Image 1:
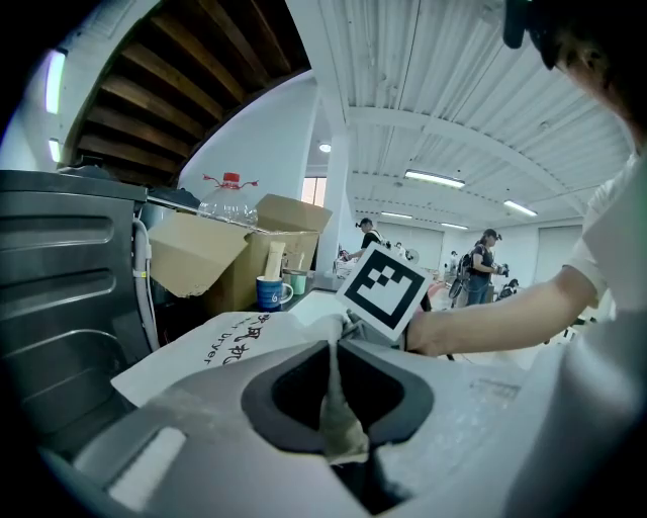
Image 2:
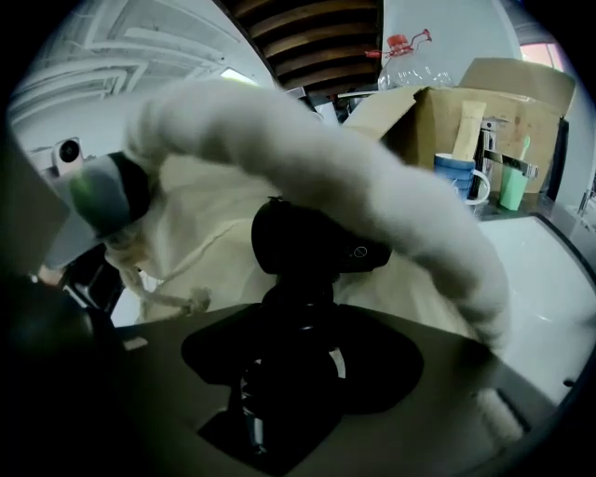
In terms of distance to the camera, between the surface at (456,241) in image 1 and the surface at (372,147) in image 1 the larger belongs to the surface at (456,241) in image 1.
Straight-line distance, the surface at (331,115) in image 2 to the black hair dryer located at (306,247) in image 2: 1.2m.
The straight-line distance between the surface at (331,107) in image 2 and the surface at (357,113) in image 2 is 0.7m.
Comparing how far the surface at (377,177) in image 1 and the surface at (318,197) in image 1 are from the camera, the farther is the surface at (318,197) in image 1.
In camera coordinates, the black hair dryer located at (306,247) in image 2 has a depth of 0.1m.
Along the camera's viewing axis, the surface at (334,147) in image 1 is 1.8m out.
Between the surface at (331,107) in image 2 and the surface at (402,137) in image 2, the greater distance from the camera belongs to the surface at (331,107) in image 2.
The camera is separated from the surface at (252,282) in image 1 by 0.5m.
